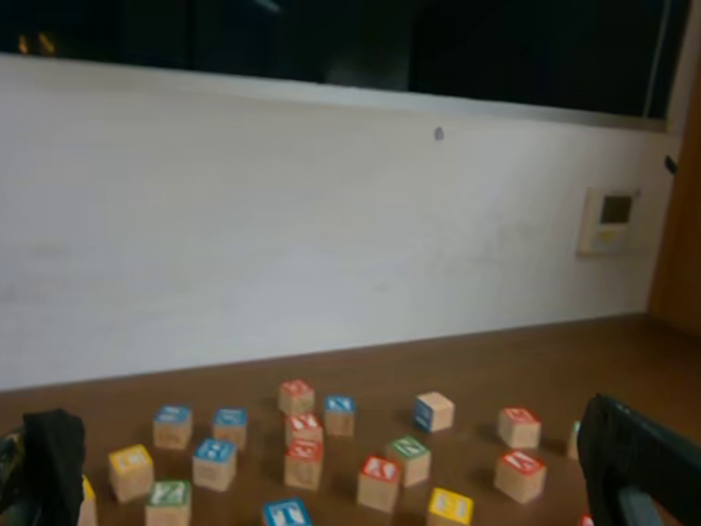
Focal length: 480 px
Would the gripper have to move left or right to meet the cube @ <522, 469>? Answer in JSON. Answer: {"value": "right"}
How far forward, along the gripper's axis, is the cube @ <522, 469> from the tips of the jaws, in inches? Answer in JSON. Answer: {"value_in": 9.2}
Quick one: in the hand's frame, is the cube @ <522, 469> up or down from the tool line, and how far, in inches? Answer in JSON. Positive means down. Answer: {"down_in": 11.2}
